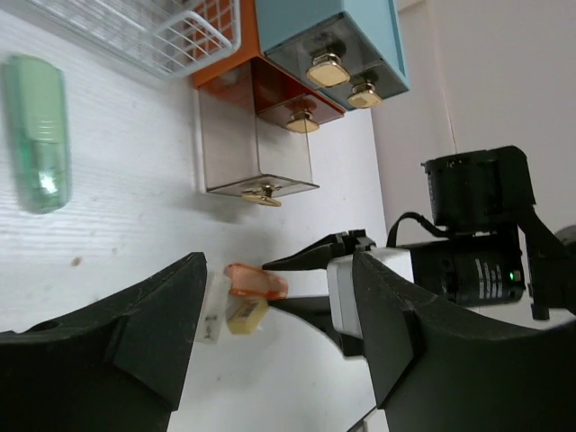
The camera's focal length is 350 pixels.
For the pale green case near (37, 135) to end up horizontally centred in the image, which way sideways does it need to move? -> Right.
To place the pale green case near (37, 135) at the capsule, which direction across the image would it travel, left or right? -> Right.
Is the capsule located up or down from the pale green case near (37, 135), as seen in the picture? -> Down.
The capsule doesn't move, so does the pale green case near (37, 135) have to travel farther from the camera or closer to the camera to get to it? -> Farther.
